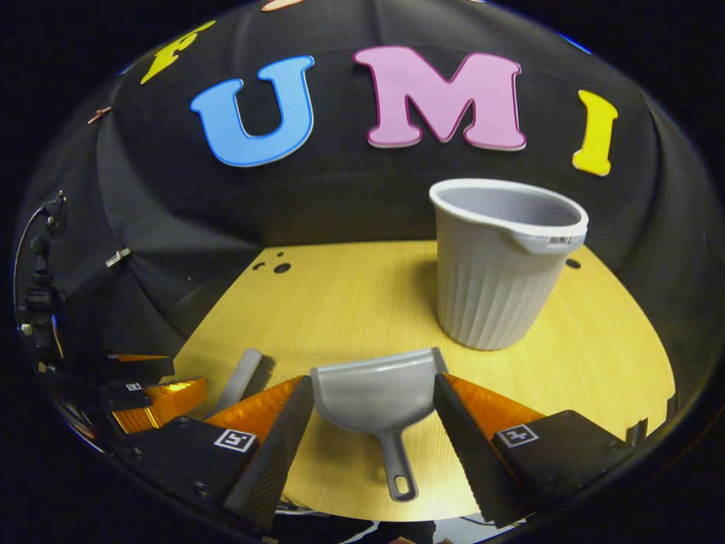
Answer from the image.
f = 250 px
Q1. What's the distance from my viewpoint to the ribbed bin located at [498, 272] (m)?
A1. 0.254

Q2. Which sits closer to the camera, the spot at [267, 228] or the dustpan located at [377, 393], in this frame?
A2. dustpan located at [377, 393]

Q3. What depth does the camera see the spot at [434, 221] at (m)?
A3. 0.575

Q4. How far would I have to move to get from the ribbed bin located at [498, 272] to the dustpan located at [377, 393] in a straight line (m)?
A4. 0.239

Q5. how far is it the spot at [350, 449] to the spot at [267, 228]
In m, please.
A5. 0.638

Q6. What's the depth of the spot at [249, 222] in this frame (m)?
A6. 0.635

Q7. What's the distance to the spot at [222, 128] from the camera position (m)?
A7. 0.393

